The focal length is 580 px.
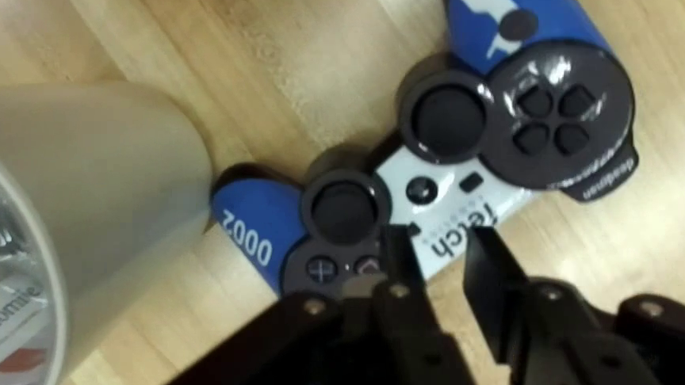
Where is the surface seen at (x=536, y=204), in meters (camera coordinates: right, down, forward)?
(0.076, 0.005, 0.230)

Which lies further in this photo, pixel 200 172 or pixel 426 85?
pixel 200 172

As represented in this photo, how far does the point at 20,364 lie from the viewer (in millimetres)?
183

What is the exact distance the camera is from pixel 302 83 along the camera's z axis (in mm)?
237

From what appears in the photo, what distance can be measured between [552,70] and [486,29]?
22 mm

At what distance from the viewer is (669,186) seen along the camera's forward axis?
0.22 meters

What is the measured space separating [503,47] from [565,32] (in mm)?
16

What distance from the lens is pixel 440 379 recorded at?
0.09 metres

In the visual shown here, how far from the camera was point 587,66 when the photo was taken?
0.526 feet

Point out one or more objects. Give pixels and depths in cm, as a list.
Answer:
- tall pale cup [137, 163]: 18.6 cm

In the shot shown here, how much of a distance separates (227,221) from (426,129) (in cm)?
9.3

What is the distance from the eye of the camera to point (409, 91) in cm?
17.0

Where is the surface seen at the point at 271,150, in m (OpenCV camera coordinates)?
(-0.030, -0.018, 0.247)

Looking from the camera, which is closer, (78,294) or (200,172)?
(78,294)

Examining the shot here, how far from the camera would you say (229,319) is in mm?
273

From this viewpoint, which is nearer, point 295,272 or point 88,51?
point 295,272

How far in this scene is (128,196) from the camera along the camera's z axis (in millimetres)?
174

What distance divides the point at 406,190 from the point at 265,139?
0.08m
